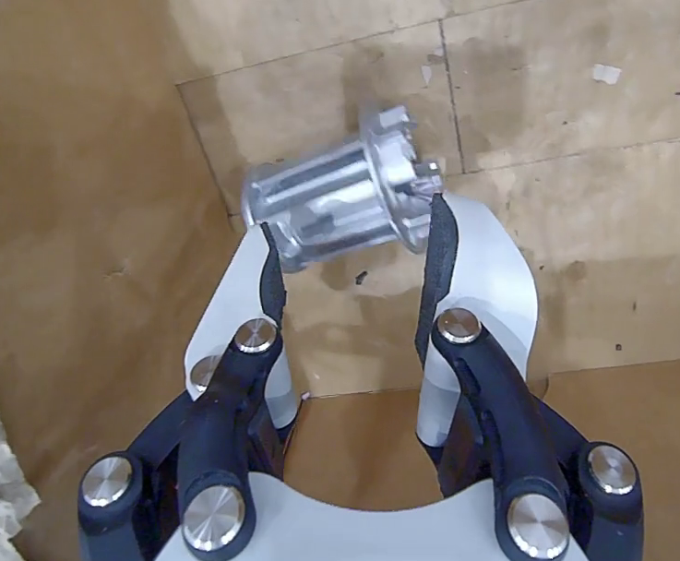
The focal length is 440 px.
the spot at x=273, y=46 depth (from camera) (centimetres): 16.8
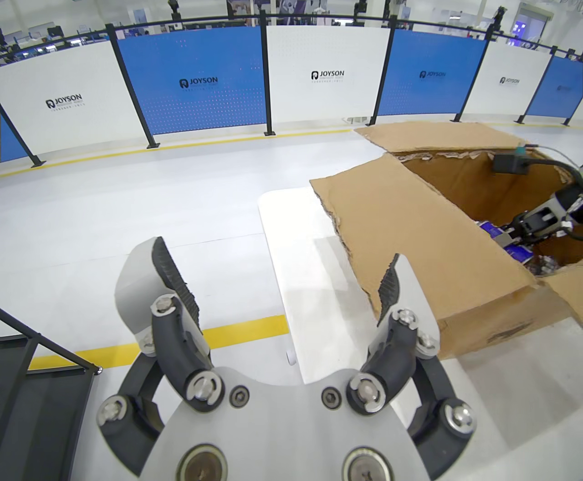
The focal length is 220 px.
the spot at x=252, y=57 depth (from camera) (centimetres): 219.1
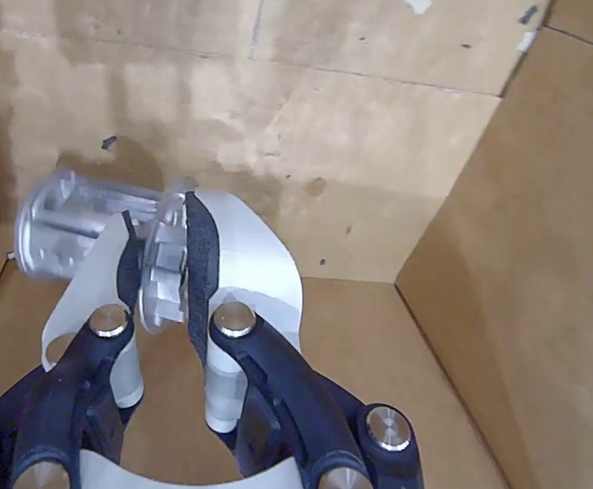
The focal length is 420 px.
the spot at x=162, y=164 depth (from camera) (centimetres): 18.0
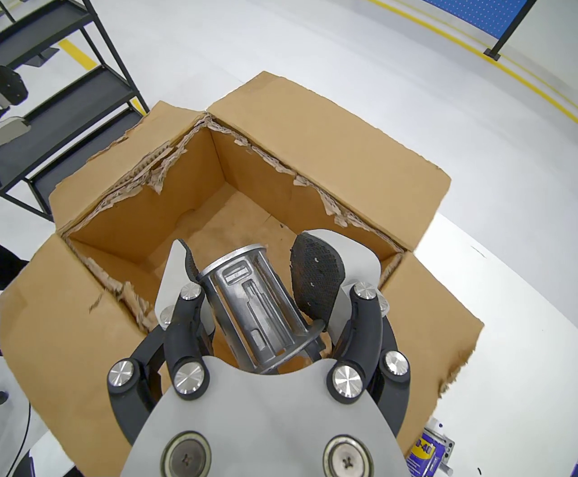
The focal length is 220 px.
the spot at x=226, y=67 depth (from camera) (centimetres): 155.4
